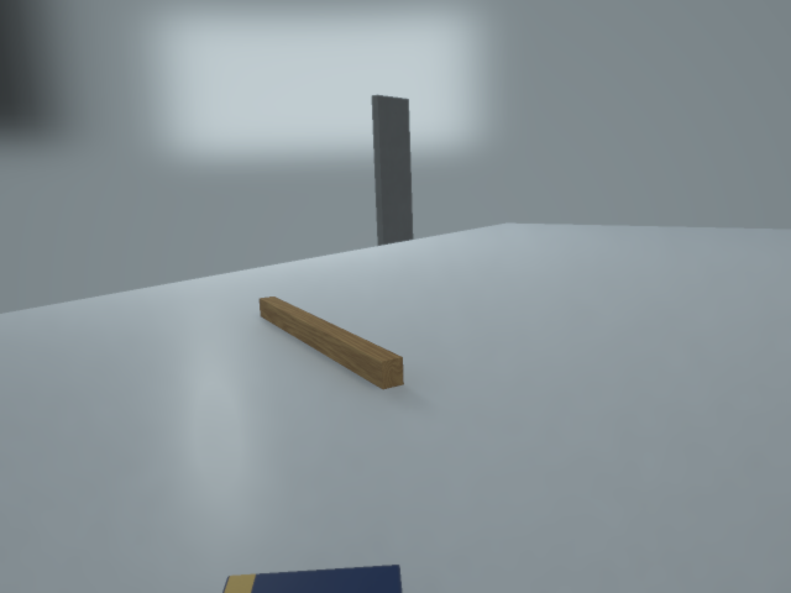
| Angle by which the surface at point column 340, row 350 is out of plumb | 0° |
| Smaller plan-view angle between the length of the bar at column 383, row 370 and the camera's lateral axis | 60° |
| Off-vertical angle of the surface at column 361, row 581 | 90° |
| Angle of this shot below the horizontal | 12° |
